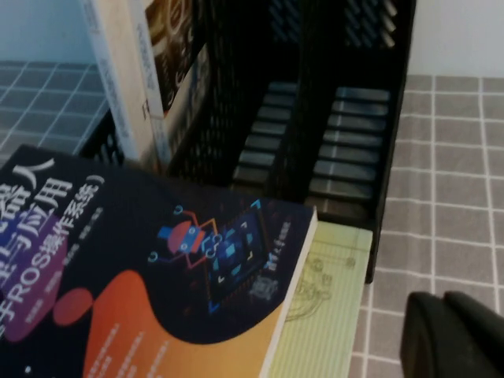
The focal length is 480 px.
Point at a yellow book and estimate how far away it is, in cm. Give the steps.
Location: (316, 344)
Edge pixels: (293, 298), (357, 311)
Size in the image = √((357 - 293)² + (311 - 298)²) = 65 px
True size ≈ 3.9 cm
Distance = focal length × true size / size in the image = 480 × 3.9 / 65 = 28.8 cm
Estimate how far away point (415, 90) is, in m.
0.549
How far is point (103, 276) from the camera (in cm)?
30.4
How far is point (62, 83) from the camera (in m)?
0.619
